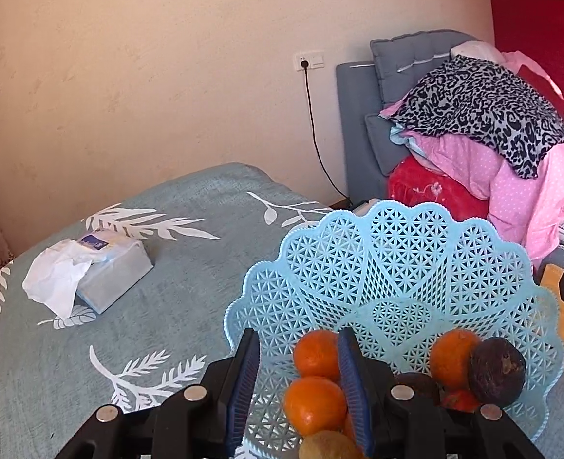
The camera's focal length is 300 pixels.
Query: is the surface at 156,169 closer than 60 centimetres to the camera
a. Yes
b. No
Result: b.
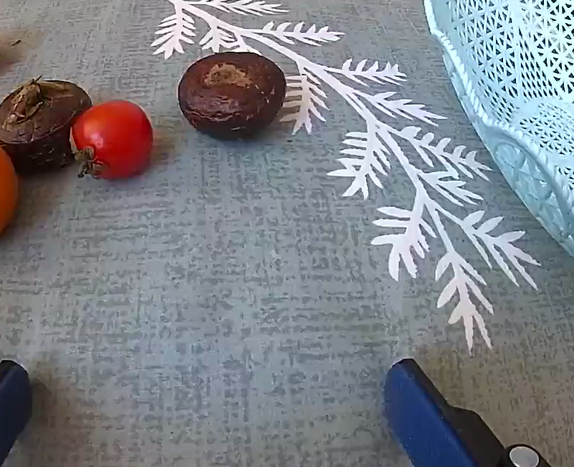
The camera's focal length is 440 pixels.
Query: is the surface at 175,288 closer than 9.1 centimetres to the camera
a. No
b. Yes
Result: a.
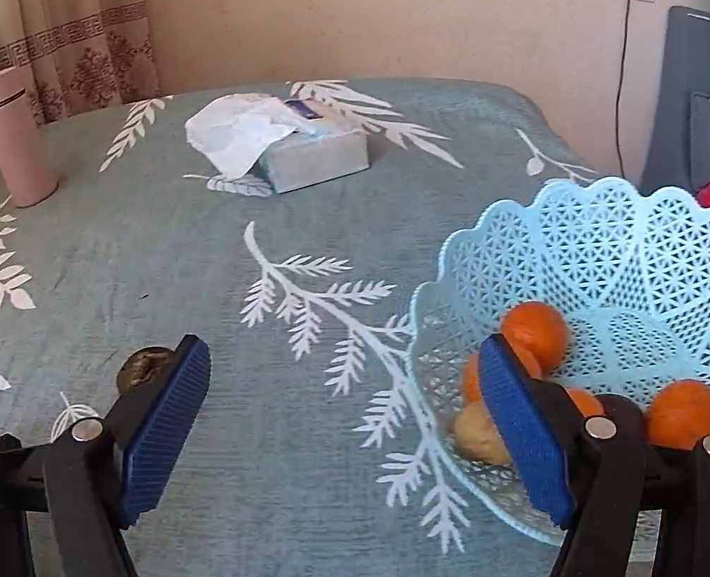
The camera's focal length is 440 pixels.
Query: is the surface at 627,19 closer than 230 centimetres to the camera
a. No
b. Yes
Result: b.
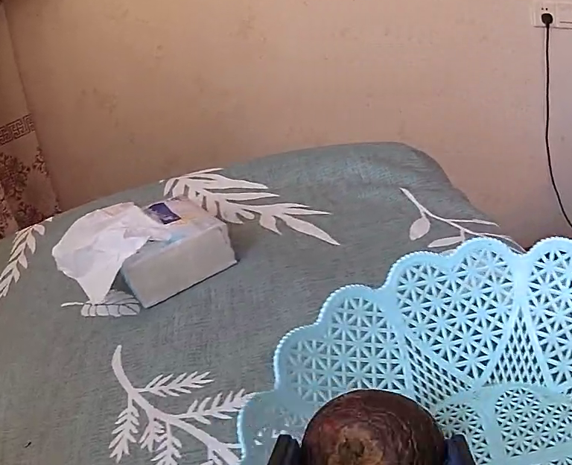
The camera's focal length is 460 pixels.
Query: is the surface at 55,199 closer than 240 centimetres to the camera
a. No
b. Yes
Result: b.
